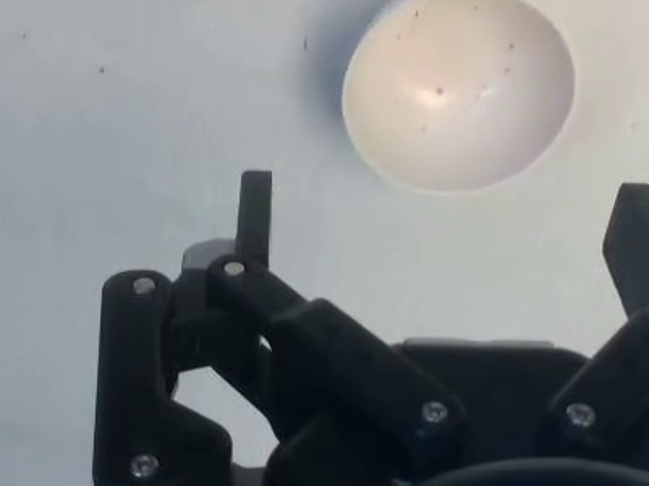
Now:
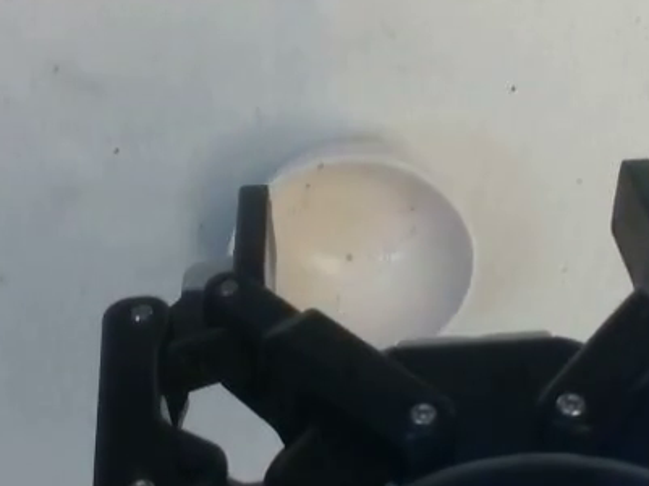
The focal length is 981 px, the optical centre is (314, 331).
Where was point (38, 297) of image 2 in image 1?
[132, 97]
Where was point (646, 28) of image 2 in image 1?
out of view
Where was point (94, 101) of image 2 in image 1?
out of view
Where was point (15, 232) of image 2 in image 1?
[122, 28]
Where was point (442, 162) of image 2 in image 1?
[548, 6]
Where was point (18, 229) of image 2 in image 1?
[126, 25]
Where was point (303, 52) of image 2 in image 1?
out of view
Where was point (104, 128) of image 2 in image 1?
out of view
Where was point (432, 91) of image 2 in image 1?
out of view
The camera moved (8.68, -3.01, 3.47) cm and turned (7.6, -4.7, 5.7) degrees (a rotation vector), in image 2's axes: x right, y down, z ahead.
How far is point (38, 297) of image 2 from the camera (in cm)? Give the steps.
Match in image 1: (132, 97)
Lens distortion: small
With the camera's turn undone = (132, 97) rotated by (-7.6, 4.7, -5.7) degrees = (202, 247)
Shift in x = 202 - 38 = 164 px
Pixels from centre = 202 - 314 = -112 px
Depth = (focal length * move right - pixels from centre * move ahead) / shift = (981 * 8.68 - (-112) * 3.47) / 164 = (8515.08 - (-388.64)) / 164 = 8903.72 / 164 = 54.3 cm
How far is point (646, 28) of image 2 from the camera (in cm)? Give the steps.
Match in image 1: out of view, so can't triangulate
Estimated depth: about 44.6 cm
